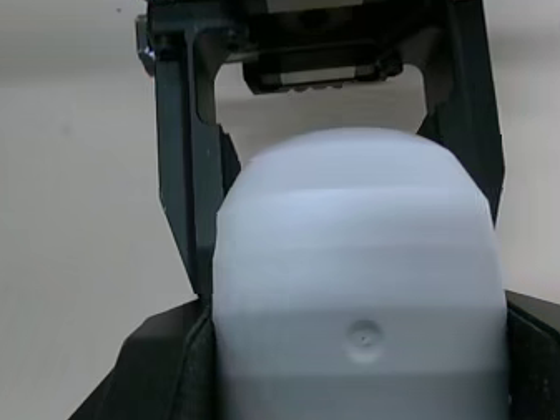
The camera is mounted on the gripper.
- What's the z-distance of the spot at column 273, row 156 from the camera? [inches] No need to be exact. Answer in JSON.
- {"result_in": 4}
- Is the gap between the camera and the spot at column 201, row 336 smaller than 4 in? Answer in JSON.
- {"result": true}
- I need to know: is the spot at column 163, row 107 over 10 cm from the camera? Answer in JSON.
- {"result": true}
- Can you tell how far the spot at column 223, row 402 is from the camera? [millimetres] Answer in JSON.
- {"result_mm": 86}
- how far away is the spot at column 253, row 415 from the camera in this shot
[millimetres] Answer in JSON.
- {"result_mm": 83}
